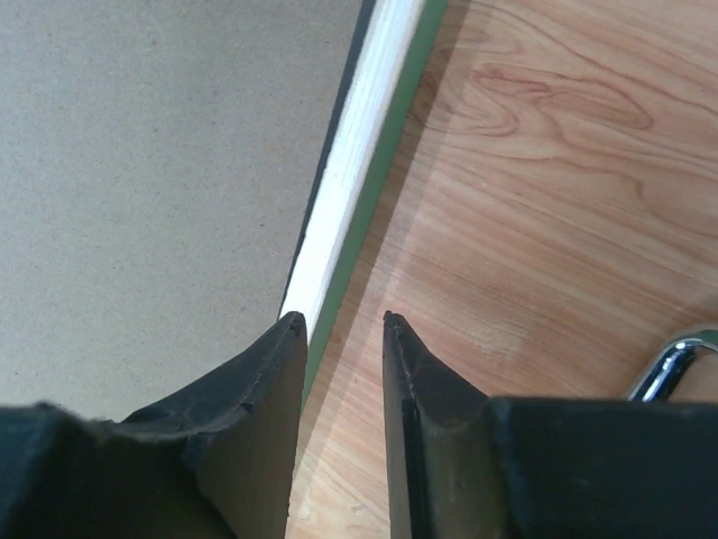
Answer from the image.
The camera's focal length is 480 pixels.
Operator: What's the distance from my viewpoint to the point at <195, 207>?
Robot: Approximately 21.0 cm.
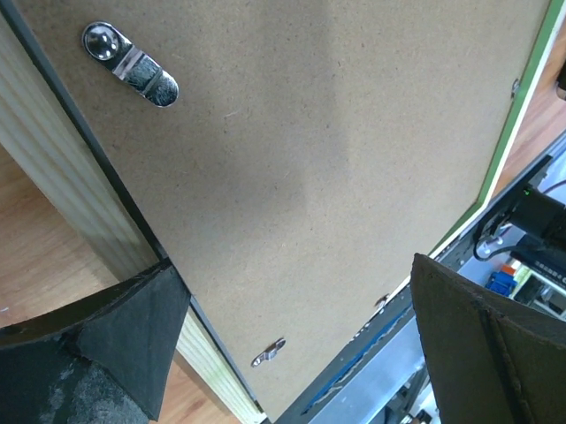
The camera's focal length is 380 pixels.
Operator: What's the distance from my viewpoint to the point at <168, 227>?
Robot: Approximately 13.4 cm.
